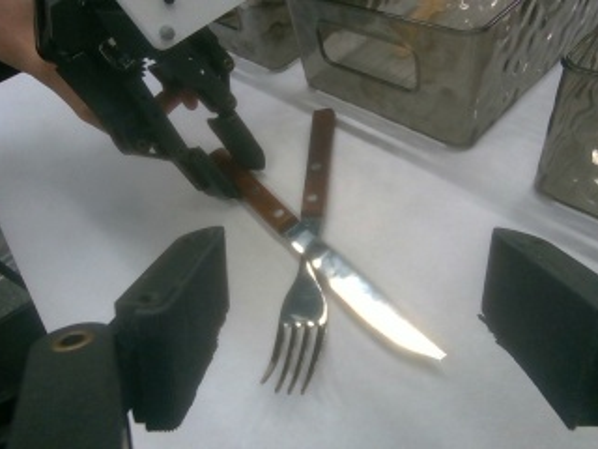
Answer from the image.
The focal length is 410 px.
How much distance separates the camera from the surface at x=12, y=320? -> roughly 0.430 m
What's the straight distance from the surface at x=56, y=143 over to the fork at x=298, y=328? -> roughly 0.297 m
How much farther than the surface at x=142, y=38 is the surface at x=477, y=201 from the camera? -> roughly 0.030 m
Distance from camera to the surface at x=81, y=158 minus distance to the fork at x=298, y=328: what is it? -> roughly 0.146 m
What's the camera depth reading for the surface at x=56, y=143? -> roughly 0.366 m
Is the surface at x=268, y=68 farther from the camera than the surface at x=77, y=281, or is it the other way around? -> the surface at x=268, y=68
